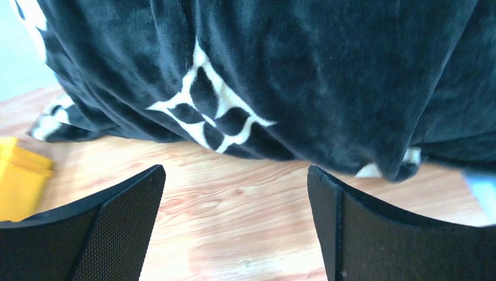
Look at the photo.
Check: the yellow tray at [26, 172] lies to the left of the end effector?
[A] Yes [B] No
A
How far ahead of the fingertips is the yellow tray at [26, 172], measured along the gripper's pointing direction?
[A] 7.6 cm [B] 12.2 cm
B
